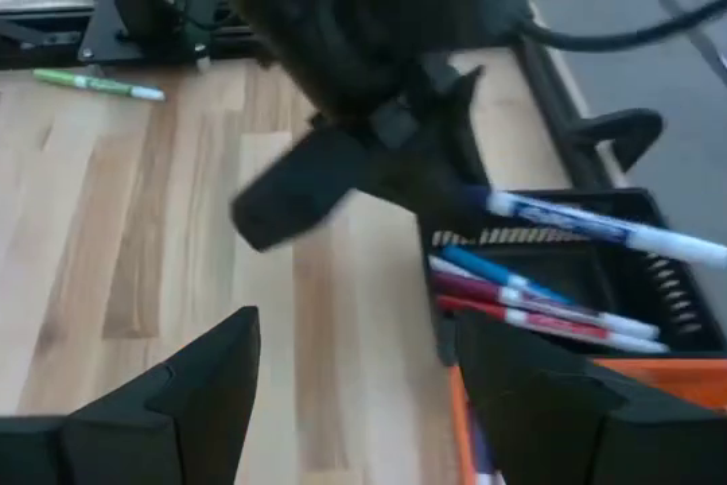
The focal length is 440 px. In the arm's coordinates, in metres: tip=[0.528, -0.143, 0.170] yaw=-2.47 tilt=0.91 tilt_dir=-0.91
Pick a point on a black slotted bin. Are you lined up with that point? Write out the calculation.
Black slotted bin: at (624, 282)
Going straight down, the gripper lands at: (328, 432)
Offset right in the image ≈ 0.201 m
Offset up in the image ≈ 0.092 m
Image right, in the arm's axes = (cos(yaw), sin(yaw)) = (cos(-2.47), sin(-2.47)) = (-0.783, -0.622)
Image up, in the arm's axes = (-sin(yaw), cos(yaw)) = (0.622, -0.783)
Move = offset right × image right + offset up × image up = 0.201 × (-0.783, -0.622) + 0.092 × (0.622, -0.783) = (-0.100, -0.197) m
New position = tip + move = (0.528, -0.143) + (-0.100, -0.197) = (0.428, -0.340) m
Distance to move = √((-0.100)² + (-0.197)²) = 0.221 m
Lined up (within 0.02 m)? 0.221 ≥ 0.02, so no
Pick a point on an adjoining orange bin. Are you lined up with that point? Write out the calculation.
Adjoining orange bin: at (700, 379)
Going straight down, the gripper lands at: (328, 432)
Offset right in the image ≈ 0.196 m
Offset up in the image ≈ 0.020 m
Image right, in the arm's axes = (cos(yaw), sin(yaw)) = (cos(-2.47), sin(-2.47)) = (-0.783, -0.622)
Image up, in the arm's axes = (-sin(yaw), cos(yaw)) = (0.622, -0.783)
Move = offset right × image right + offset up × image up = 0.196 × (-0.783, -0.622) + 0.020 × (0.622, -0.783) = (-0.141, -0.138) m
New position = tip + move = (0.528, -0.143) + (-0.141, -0.138) = (0.387, -0.281) m
Distance to move = √((-0.141)² + (-0.138)²) = 0.197 m
Lined up (within 0.02 m)? 0.197 ≥ 0.02, so no
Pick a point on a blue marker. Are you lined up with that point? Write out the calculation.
Blue marker: at (477, 264)
Going straight down, the gripper lands at: (328, 432)
Offset right in the image ≈ 0.103 m
Offset up in the image ≈ 0.106 m
Image right, in the arm's axes = (cos(yaw), sin(yaw)) = (cos(-2.47), sin(-2.47)) = (-0.783, -0.622)
Image up, in the arm's axes = (-sin(yaw), cos(yaw)) = (0.622, -0.783)
Move = offset right × image right + offset up × image up = 0.103 × (-0.783, -0.622) + 0.106 × (0.622, -0.783) = (-0.015, -0.147) m
New position = tip + move = (0.528, -0.143) + (-0.015, -0.147) = (0.513, -0.290) m
Distance to move = √((-0.015)² + (-0.147)²) = 0.148 m
Lined up (within 0.02 m)? 0.148 ≥ 0.02, so no
